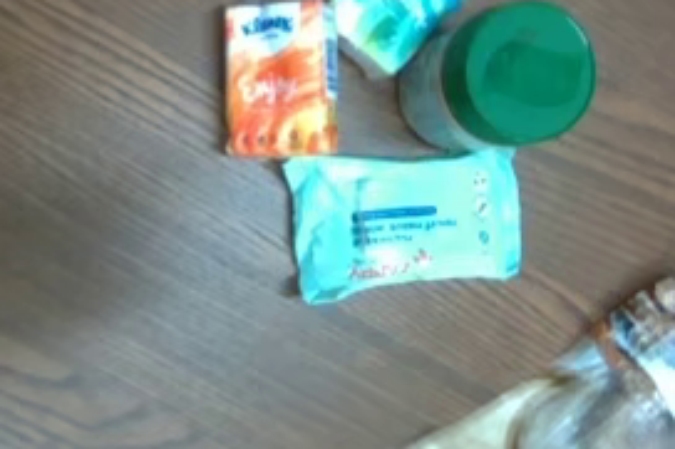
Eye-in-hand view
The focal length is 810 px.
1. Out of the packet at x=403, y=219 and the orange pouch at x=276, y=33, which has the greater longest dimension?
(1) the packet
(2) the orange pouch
(1)
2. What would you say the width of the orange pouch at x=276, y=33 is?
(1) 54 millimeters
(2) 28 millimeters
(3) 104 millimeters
(1)
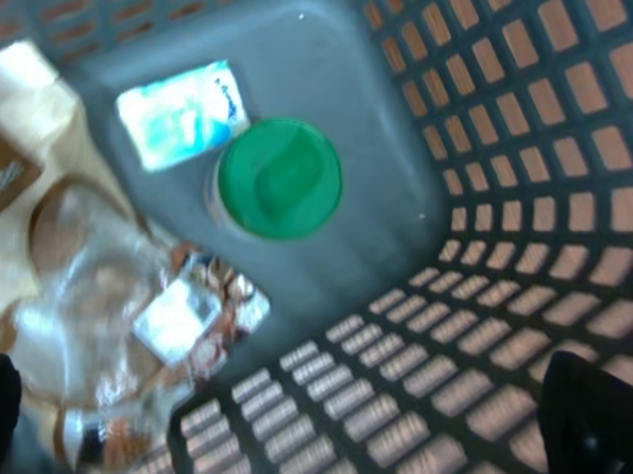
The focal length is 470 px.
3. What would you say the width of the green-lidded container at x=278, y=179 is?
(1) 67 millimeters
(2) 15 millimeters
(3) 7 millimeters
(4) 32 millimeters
(1)
